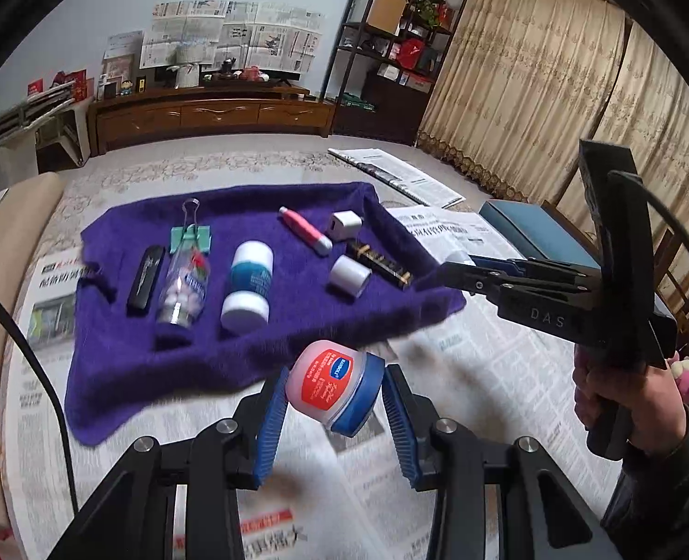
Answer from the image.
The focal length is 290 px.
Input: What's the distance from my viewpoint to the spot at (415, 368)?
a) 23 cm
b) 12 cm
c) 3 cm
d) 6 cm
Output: a
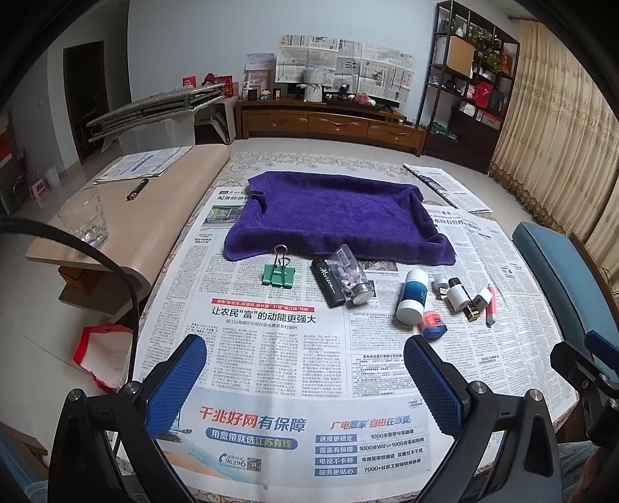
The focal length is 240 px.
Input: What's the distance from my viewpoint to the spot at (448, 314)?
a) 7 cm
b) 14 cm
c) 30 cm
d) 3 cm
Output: c
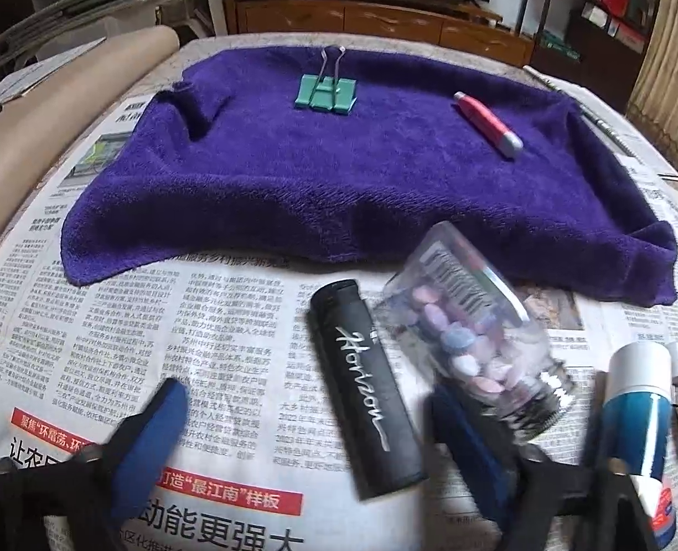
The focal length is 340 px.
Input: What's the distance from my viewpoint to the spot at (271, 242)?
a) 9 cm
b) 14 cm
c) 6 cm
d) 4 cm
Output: b
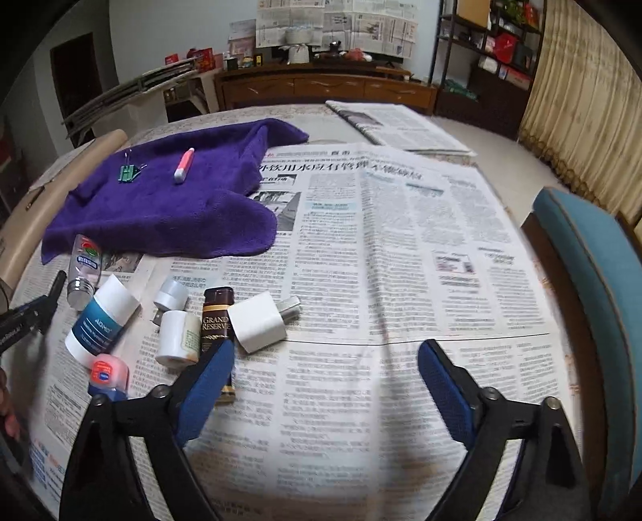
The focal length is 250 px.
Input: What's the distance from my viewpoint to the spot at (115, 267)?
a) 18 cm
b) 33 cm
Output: a
